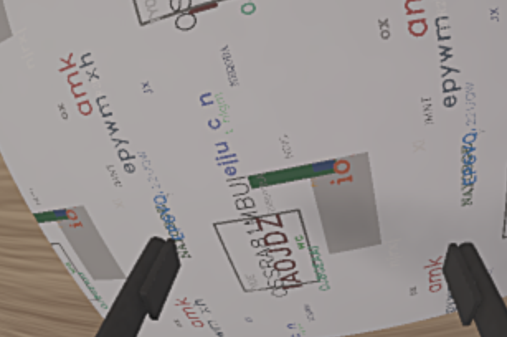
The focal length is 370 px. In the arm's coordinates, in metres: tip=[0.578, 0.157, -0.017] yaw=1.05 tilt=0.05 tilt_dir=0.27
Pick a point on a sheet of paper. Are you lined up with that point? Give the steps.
Sheet of paper: pixel (324, 91)
Where the gripper would land: (308, 181)
Error right in the picture ≈ 0.005 m
Error up in the picture ≈ 0.035 m
Picture right, in the arm's axes = (cos(yaw), sin(yaw)) = (cos(1.05), sin(1.05)) = (0.498, 0.867)
Picture up, in the arm's axes = (-sin(yaw), cos(yaw)) = (-0.867, 0.498)
Move = error right × picture right + error up × picture up = 0.005 × (0.498, 0.867) + 0.035 × (-0.867, 0.498) = (-0.028, 0.022) m
Target = tip + move = (0.578, 0.157) + (-0.028, 0.022) = (0.550, 0.179) m
Length of the move = √((-0.028)² + 0.022²) = 0.036 m
Lined up (within 0.02 m)? 0.036 ≥ 0.02, so no
